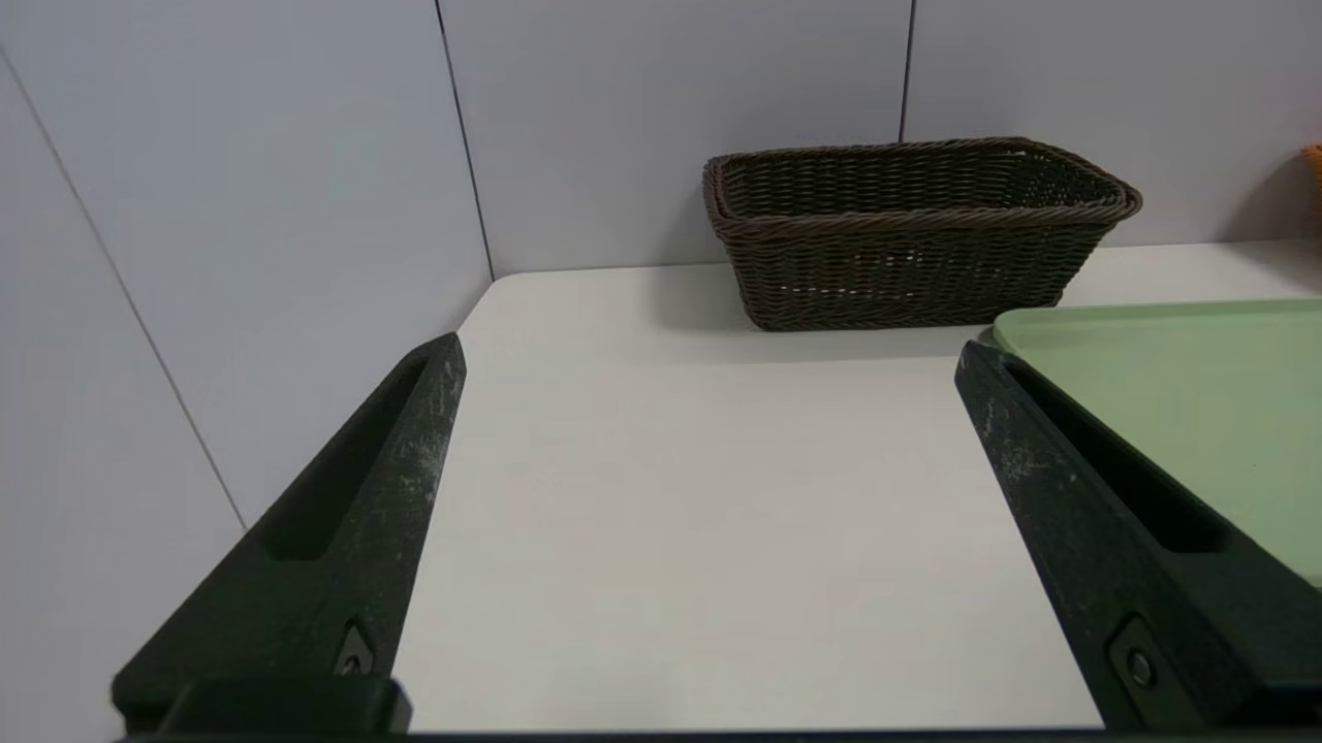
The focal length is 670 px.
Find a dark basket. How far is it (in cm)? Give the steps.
Location: (910, 259)
Opposite edges: (723, 244), (1118, 223)
Apparent size = sqrt((1118 - 723)^2 + (244 - 223)^2) = 396 px
Physical size ≈ 25.8 cm
Distance = focal length * physical size / apparent size = 670 * 25.8 / 396 = 43.7 cm
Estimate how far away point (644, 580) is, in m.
0.313
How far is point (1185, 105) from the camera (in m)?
0.567
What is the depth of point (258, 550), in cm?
7.4
